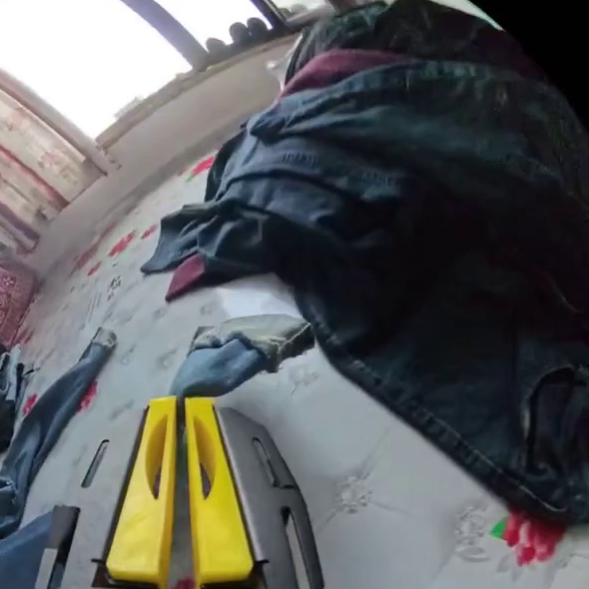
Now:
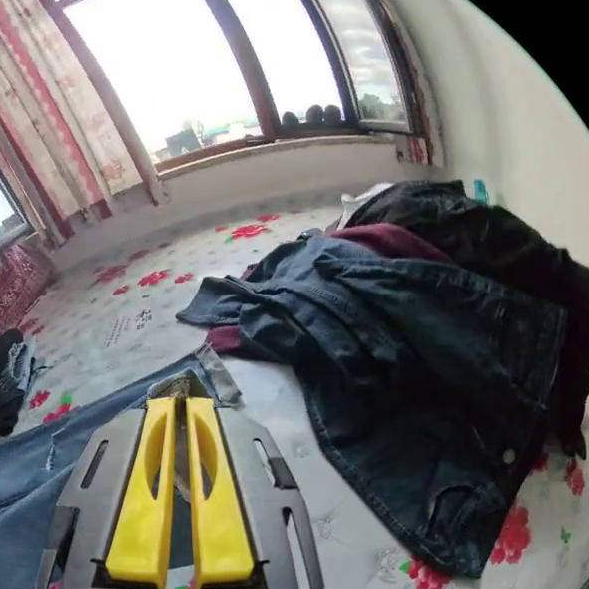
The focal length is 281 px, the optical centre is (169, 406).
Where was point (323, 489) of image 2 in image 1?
[350, 427]
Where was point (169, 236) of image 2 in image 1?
[133, 200]
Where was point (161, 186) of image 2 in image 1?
[104, 155]
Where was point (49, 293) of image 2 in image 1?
[37, 298]
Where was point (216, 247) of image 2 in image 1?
[178, 190]
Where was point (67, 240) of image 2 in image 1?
[37, 242]
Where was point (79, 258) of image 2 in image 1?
[56, 255]
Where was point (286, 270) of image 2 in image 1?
[233, 165]
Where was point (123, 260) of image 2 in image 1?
[95, 240]
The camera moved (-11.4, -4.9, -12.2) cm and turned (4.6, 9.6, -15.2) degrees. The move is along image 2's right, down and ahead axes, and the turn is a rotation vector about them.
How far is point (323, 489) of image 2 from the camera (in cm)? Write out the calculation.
Match in image 1: (350, 427)
Lens distortion: too large to triangulate
Depth by eye ≈ 36.5 cm
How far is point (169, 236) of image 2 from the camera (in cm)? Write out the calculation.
Match in image 1: (133, 200)
Lens distortion: too large to triangulate
Depth by eye ≈ 136.2 cm
